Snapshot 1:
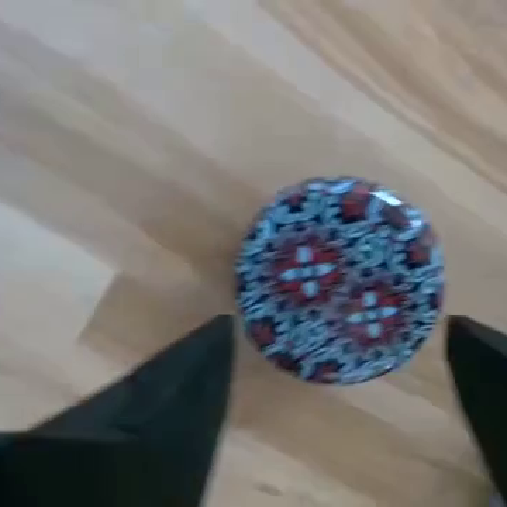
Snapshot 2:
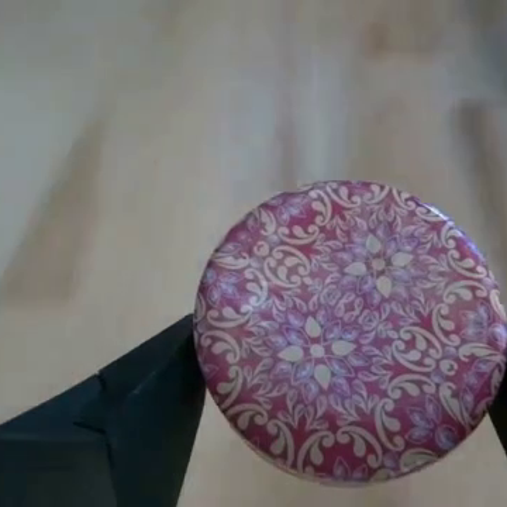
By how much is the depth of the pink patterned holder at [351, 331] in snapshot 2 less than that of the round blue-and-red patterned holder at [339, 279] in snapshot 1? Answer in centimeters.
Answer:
3.0 centimeters.
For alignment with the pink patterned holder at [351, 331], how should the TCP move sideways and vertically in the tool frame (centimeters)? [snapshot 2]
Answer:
0.3 centimeters to the left; 1.3 centimeters up.
